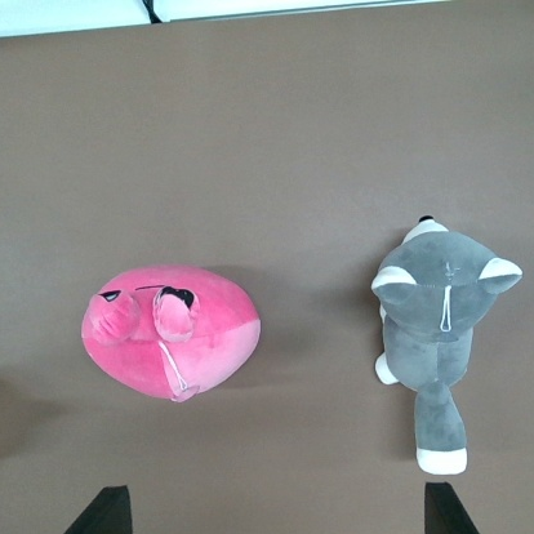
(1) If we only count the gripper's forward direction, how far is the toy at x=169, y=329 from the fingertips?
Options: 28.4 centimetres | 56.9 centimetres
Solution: 28.4 centimetres
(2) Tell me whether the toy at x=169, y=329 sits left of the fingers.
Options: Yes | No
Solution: Yes
